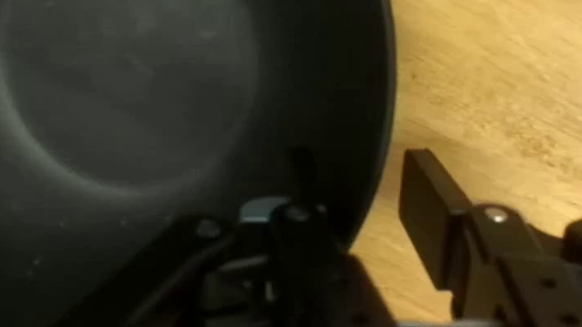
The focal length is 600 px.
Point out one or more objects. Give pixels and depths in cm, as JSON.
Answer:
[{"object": "black bowl", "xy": [124, 57], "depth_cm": 20.5}]

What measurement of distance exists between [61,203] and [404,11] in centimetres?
13.5

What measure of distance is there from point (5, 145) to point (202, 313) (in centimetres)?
12.7

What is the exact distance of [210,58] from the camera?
20.3cm

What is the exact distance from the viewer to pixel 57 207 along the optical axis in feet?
0.687

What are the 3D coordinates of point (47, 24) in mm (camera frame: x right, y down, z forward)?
(-85, -49, 204)

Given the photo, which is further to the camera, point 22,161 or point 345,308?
point 22,161

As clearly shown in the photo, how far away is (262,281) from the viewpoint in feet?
0.399

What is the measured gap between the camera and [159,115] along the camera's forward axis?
20.9cm

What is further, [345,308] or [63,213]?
[63,213]

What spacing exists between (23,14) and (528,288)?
0.182m

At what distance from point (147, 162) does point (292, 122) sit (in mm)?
57

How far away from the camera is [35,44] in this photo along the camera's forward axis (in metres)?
0.206

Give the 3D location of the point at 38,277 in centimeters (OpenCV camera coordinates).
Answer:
(-8.3, 3.7, 19.5)

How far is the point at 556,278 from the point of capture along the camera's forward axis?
0.335 ft

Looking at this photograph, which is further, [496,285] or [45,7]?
[45,7]

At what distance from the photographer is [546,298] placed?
0.097 metres

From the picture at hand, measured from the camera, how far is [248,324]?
12.4cm
